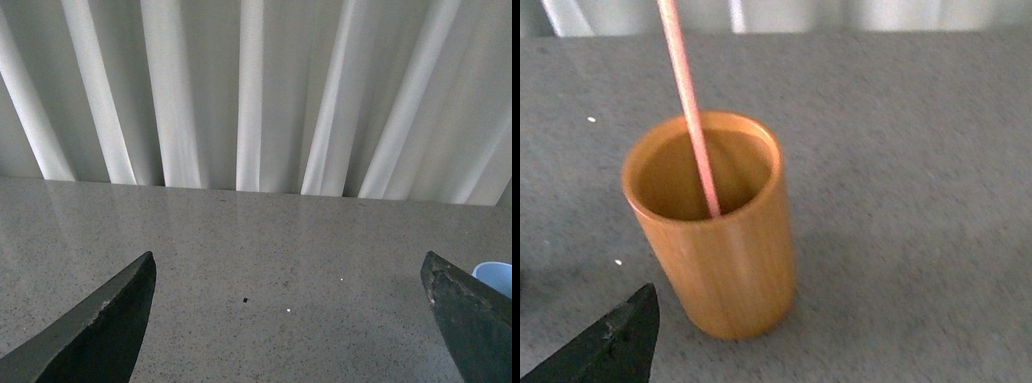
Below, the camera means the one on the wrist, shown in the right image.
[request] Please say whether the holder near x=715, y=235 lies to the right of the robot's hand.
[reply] No
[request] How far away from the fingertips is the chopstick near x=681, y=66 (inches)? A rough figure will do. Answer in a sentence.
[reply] Right now, the chopstick near x=681, y=66 is 8 in from the gripper tips.
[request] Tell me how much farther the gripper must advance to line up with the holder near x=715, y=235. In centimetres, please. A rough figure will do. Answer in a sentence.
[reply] Only counting the approach direction, the holder near x=715, y=235 is forward of the fingertip plane by 12 cm.
